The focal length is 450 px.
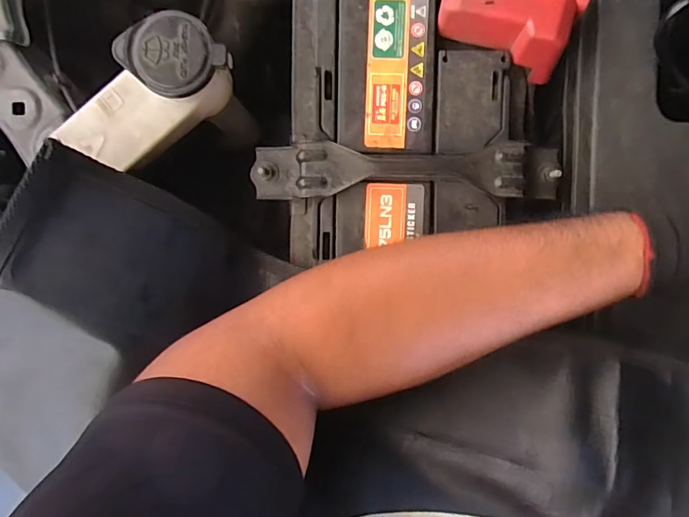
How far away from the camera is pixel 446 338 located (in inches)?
9.69

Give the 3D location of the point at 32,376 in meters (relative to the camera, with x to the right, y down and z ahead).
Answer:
(-0.191, 0.072, 0.274)

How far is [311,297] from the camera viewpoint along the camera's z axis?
24.2cm

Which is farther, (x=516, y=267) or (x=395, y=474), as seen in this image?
(x=395, y=474)

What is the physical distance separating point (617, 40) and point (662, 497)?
0.967 ft

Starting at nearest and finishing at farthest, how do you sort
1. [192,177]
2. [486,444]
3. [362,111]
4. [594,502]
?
1. [594,502]
2. [486,444]
3. [362,111]
4. [192,177]

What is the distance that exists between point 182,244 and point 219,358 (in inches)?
3.89

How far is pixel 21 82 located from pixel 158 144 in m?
0.115

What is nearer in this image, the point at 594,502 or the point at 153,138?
the point at 594,502

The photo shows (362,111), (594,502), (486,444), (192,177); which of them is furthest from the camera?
(192,177)

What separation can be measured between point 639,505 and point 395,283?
0.180m

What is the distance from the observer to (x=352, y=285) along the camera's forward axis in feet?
0.799

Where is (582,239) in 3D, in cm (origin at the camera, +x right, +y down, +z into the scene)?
(13.3, -1.1, 24.9)

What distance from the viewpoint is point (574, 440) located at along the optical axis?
0.264m

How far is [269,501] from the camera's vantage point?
0.201m

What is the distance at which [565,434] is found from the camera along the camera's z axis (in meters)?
0.268

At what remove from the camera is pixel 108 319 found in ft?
0.868

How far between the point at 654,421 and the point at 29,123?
1.480 ft

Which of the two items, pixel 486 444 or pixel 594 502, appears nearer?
pixel 594 502

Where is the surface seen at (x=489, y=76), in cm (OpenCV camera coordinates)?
(10.0, -12.6, 31.2)

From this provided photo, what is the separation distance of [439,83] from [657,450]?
0.867 ft

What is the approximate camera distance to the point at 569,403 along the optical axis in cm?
27.6

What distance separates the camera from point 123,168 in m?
0.300
